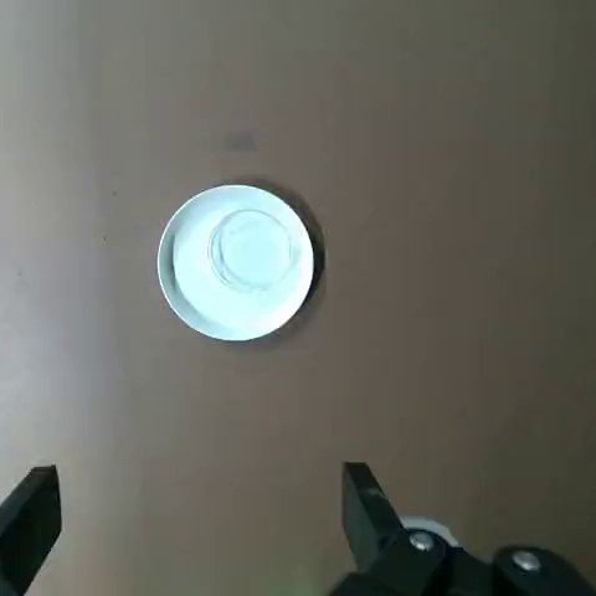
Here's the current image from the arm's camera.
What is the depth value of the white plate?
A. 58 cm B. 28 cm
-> A. 58 cm
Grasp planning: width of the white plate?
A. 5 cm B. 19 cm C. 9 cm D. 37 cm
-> B. 19 cm
